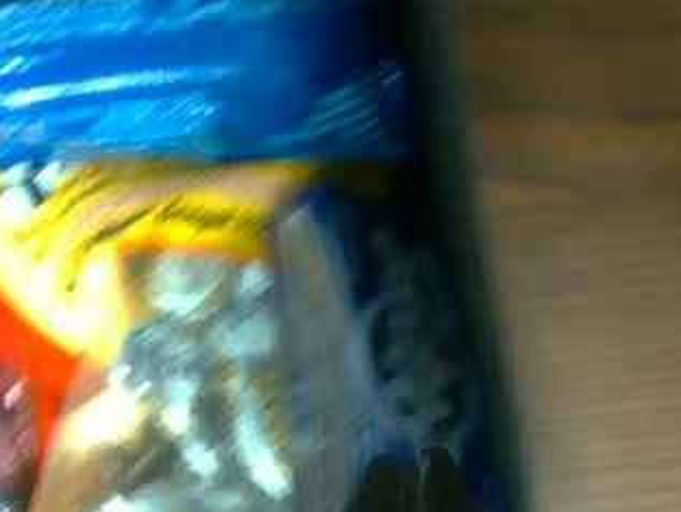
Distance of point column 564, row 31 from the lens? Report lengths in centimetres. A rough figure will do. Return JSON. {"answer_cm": 20}
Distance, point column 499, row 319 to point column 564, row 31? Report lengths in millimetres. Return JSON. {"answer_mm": 85}
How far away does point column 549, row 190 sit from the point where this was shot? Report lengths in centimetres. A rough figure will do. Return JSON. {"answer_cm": 20}
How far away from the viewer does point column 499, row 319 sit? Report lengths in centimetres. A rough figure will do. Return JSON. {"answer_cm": 20}
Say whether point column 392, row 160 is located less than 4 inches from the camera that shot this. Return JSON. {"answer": false}
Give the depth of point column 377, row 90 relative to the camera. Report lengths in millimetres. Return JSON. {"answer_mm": 153}
